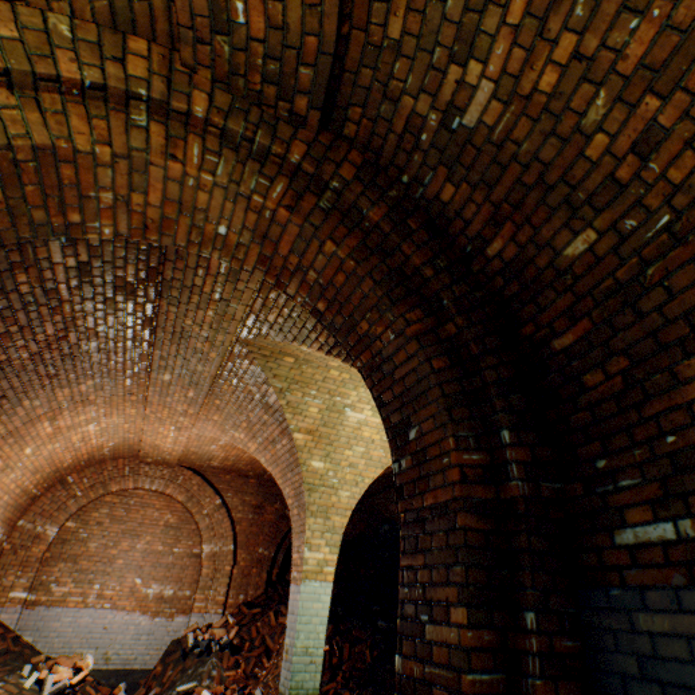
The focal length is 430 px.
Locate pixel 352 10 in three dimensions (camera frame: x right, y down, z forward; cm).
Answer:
(4, -174, 237)

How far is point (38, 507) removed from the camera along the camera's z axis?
9248 millimetres

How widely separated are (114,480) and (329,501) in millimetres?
6390

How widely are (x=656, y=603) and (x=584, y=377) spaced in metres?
1.15

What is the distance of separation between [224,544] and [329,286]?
9423mm

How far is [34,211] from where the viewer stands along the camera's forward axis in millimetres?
2532

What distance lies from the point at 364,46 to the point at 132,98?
4.19ft

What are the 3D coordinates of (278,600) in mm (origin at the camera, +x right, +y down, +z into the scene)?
(-1637, 6098, 10022)

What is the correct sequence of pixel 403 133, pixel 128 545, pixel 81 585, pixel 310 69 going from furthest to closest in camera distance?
pixel 128 545
pixel 81 585
pixel 403 133
pixel 310 69

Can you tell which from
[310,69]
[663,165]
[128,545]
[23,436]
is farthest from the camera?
[128,545]

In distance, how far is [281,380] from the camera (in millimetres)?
5766

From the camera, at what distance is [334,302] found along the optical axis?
10.1 feet

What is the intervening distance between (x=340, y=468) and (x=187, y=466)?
593 cm

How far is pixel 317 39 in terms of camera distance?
2.41 metres

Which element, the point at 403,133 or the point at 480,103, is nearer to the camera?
the point at 480,103

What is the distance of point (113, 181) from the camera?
2542 millimetres

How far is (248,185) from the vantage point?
2659mm

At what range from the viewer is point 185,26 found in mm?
2439

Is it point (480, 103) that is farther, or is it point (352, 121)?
point (352, 121)

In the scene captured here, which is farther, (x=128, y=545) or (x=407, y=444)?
(x=128, y=545)

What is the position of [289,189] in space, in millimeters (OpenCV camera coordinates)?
(-351, -967, 2770)

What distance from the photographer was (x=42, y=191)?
245 centimetres

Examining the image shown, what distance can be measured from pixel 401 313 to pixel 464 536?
53.7 inches
